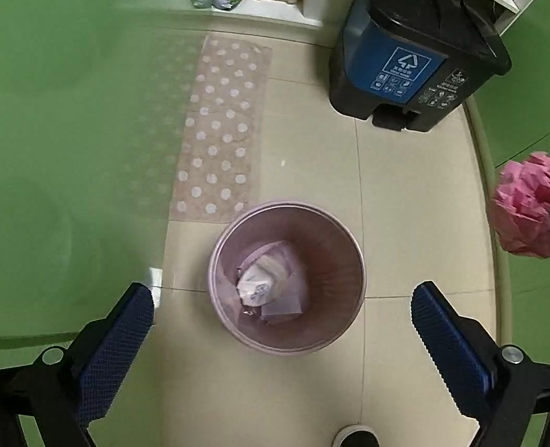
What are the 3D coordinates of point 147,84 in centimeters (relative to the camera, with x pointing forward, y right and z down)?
(35.3, -16.2, -17.2)

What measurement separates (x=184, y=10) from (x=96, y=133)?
38.1 cm

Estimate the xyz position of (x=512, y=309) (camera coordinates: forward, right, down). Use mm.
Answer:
(726, 691, 267)

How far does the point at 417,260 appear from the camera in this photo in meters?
0.777

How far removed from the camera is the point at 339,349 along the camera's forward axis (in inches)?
26.93

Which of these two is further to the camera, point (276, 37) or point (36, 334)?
point (276, 37)

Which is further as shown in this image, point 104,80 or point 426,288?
point 104,80

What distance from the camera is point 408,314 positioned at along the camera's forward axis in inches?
28.86

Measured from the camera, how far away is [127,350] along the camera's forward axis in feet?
0.288

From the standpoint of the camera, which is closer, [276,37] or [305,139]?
[305,139]

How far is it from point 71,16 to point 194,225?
1.918 ft

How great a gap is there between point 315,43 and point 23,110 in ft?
3.253

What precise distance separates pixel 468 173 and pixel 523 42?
476mm

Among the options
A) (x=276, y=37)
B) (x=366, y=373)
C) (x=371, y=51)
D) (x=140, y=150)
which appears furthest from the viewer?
(x=276, y=37)

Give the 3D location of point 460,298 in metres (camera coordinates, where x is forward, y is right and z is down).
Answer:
(0.771, 0.514, 0.218)

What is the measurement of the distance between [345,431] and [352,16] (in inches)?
39.56

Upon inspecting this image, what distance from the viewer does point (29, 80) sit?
0.118 meters

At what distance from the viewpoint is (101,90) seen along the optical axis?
22.0 centimetres

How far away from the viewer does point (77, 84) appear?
0.574 feet

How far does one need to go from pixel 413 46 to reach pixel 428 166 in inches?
15.96

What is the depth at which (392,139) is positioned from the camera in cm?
86.7

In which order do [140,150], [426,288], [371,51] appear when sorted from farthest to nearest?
[371,51], [140,150], [426,288]

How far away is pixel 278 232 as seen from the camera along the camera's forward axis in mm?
558
